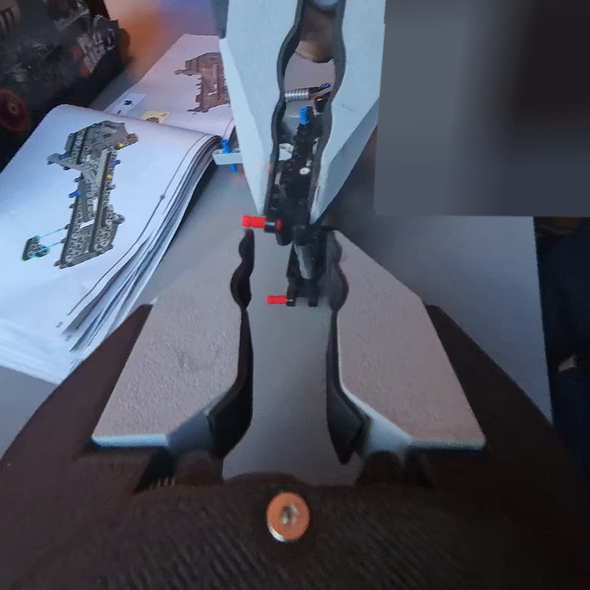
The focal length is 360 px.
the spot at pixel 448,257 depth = 0.215 m
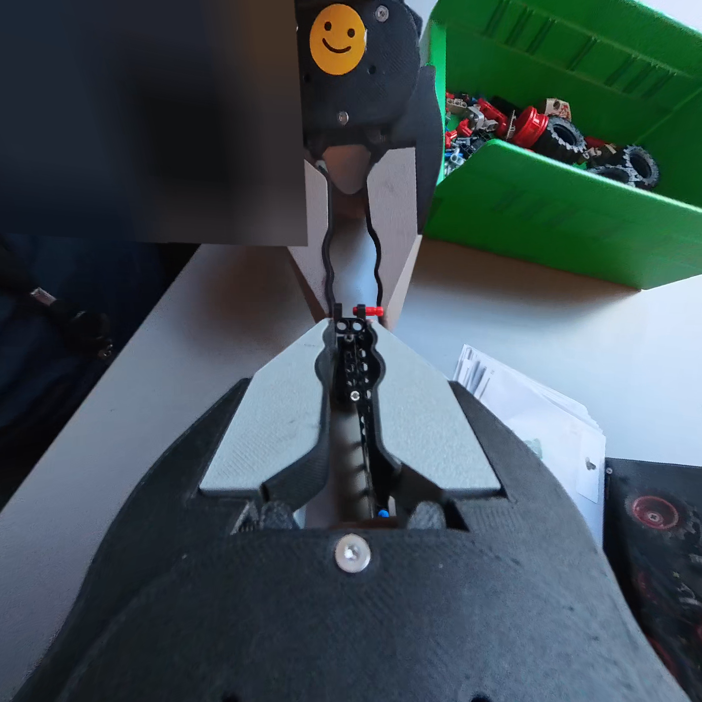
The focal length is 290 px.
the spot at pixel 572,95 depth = 0.310 m
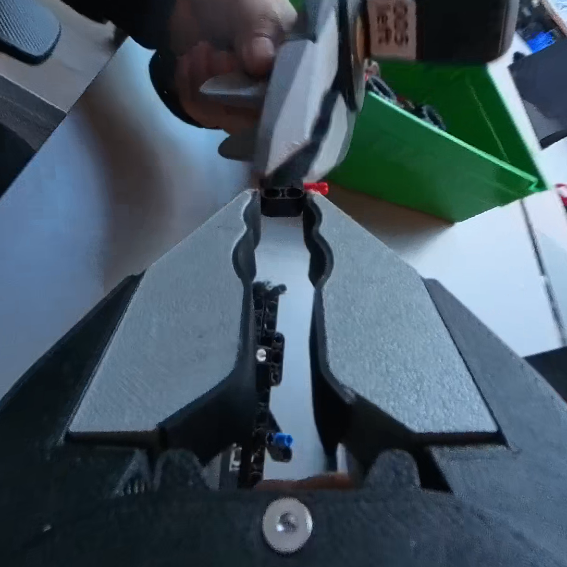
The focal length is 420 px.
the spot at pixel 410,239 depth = 0.422 m
